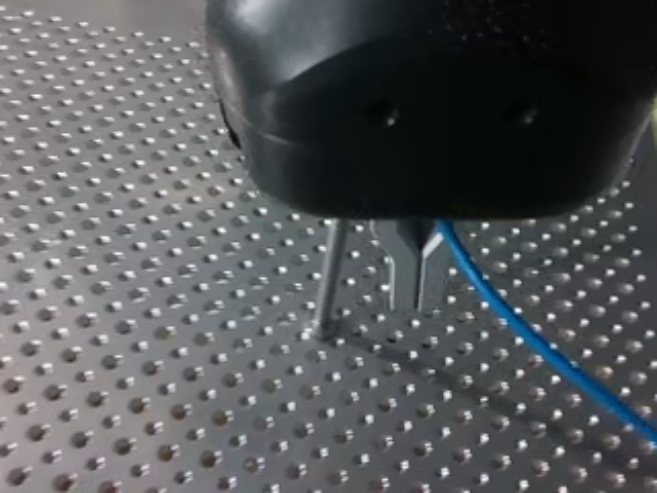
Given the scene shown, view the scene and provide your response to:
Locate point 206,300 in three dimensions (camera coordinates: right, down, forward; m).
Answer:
(-0.067, 0.030, 0.346)

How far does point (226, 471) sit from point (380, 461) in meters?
0.074

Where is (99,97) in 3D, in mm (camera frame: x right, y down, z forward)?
(-150, -98, 428)

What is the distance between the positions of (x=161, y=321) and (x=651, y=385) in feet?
0.894

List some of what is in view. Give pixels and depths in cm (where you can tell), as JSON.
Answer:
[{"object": "upright post", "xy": [331, 276], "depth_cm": 29.8}, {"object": "desk", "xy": [83, 309], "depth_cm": 33.7}, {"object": "blue cable", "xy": [571, 372]}]

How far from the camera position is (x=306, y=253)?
36.9cm

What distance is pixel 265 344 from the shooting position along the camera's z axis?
0.334m

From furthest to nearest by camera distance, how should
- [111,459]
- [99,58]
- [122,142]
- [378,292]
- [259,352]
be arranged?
[99,58]
[122,142]
[378,292]
[259,352]
[111,459]

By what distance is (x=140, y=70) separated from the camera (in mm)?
447

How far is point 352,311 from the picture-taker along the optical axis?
0.350m

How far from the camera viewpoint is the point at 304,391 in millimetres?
320

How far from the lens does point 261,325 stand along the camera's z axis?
340mm

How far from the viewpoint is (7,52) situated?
1.461 ft

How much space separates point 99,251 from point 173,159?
79mm

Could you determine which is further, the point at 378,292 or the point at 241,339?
the point at 378,292

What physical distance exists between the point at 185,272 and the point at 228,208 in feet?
0.173

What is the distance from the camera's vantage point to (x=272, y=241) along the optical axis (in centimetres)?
37.2

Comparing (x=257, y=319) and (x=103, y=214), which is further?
(x=103, y=214)
